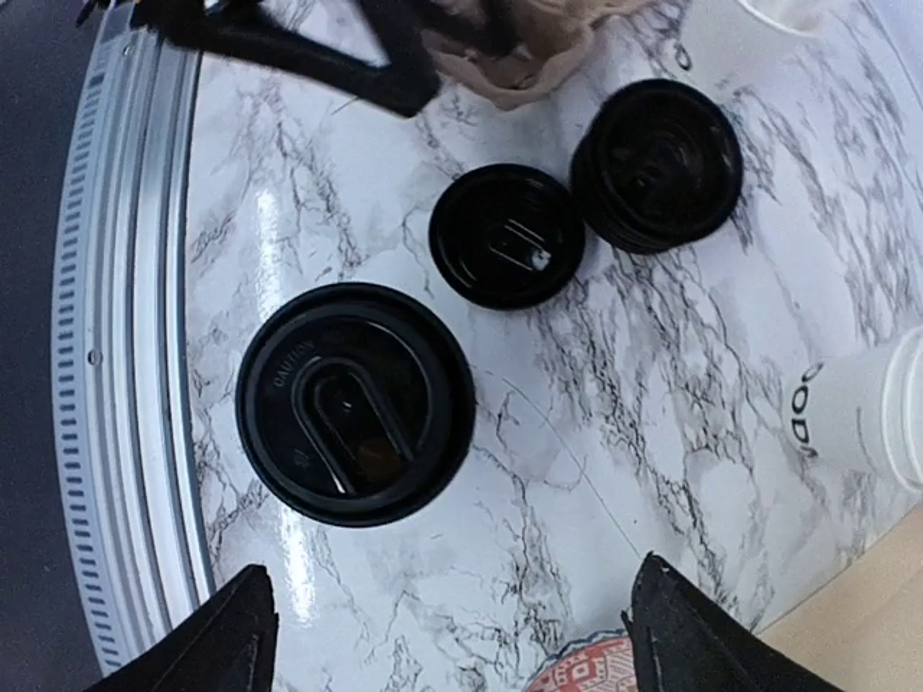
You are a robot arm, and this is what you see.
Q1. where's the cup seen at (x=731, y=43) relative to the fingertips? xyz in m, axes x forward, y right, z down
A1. (0.148, 0.178, -0.241)

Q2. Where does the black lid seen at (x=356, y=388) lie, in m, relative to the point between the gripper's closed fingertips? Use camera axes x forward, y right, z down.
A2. (0.070, -0.032, -0.036)

